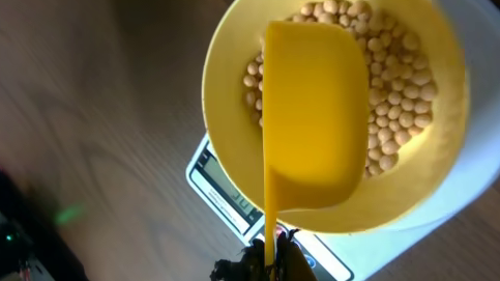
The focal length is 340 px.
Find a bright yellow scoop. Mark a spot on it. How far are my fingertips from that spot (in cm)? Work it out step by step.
Where the fingertips would meet: pixel (262, 274), depth ≈ 9.5 cm
Bright yellow scoop: pixel (315, 71), depth ≈ 9.8 cm
Forward = object depth - fingertip depth = 9.8 - 9.5 = 0.3 cm
Right of the fingertips ≈ 1.5 cm
Down from the fingertips ≈ -5.8 cm
Distance = √(forward² + right² + down²) = √(0.3² + 1.5² + (-5.8)²) = 6.0 cm
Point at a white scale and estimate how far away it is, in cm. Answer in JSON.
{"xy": [345, 257], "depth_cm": 22.3}
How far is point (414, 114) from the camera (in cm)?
16.1
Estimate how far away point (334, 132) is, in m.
0.10
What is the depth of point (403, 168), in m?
0.17
